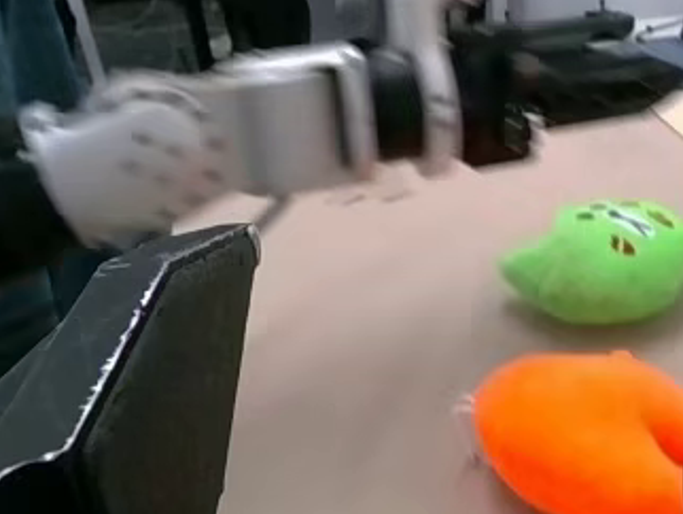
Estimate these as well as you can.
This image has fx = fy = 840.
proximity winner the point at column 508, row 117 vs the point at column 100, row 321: the point at column 100, row 321
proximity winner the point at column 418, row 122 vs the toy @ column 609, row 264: the point at column 418, row 122
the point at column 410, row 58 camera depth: 34 centimeters
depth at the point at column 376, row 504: 35 centimeters
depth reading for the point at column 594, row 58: 35 centimeters
